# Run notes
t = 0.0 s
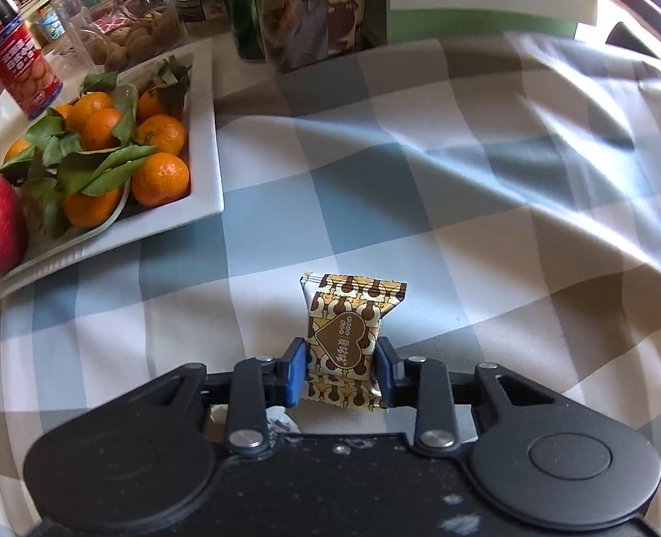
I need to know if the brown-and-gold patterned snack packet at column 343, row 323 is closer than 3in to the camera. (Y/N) N.
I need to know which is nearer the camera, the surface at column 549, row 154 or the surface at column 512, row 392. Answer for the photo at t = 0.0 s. The surface at column 512, row 392.
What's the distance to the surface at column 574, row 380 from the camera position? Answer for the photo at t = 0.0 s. Approx. 6.1in.
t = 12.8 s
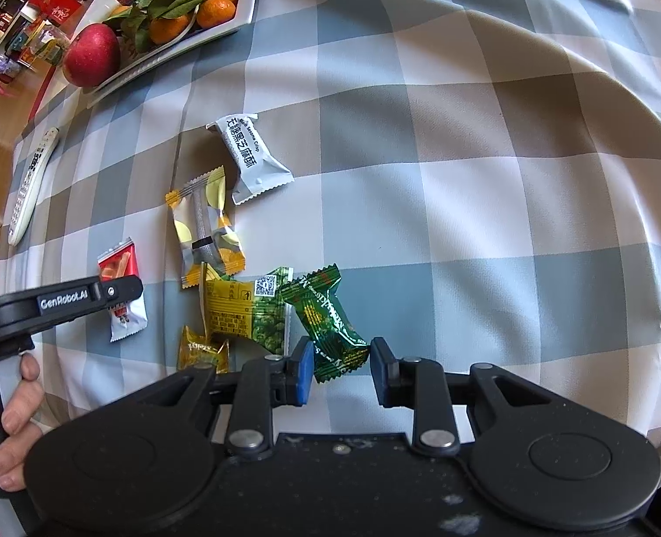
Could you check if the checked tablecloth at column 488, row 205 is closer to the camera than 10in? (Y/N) Y.
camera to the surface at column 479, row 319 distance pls Approx. 6.6in.
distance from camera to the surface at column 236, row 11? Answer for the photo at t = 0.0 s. Approx. 8.3in.
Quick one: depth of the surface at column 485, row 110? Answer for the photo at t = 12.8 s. Approx. 7.1in.
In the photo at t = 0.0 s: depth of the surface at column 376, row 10 Approx. 6.8in.
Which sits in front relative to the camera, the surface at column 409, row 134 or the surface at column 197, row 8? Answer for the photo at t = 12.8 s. The surface at column 409, row 134.
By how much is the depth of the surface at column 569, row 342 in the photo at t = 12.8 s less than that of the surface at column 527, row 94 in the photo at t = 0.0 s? 1.8in.
